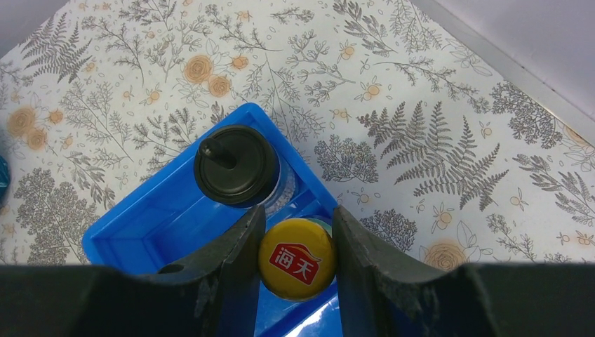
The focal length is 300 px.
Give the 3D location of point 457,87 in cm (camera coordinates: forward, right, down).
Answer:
(32.5, 16.9, -9.1)

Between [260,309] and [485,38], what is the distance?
1.246ft

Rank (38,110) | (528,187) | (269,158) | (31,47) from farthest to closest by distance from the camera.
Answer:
(31,47) > (38,110) > (528,187) > (269,158)

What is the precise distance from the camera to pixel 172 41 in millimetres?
401

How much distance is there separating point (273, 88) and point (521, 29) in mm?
265

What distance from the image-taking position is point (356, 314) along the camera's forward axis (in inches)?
3.14

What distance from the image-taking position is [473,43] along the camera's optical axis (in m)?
0.33

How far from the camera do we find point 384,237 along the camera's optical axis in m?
0.30

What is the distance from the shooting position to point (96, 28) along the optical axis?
0.43m

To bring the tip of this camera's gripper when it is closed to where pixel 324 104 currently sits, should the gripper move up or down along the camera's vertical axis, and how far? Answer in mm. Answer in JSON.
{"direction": "up", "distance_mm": 95}

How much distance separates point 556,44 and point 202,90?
0.38 meters

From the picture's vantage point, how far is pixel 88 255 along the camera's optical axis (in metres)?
0.26

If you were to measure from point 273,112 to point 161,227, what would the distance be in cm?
18.0

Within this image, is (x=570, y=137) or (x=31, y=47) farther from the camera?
(x=31, y=47)

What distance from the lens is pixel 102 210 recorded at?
365mm

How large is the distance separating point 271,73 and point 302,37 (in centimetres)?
5.9

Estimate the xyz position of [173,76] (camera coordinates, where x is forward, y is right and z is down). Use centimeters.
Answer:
(38.9, -16.3, -12.3)

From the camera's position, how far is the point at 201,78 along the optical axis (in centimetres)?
38.1

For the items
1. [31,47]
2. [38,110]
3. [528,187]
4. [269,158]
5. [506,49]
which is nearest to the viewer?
[269,158]

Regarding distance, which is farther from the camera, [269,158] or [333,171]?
[333,171]

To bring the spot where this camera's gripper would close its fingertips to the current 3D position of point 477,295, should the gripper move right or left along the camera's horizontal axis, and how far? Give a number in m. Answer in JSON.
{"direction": "right", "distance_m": 0.020}

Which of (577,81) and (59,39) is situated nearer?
(577,81)

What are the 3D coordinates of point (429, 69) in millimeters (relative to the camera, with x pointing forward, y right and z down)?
(334, 142, -114)

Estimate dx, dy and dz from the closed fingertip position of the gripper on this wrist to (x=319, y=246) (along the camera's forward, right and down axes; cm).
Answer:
(-2.9, 0.8, 1.1)

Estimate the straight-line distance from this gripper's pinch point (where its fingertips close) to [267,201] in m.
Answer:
0.10

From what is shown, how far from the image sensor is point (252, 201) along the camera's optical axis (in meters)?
0.23

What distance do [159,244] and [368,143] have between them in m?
0.26
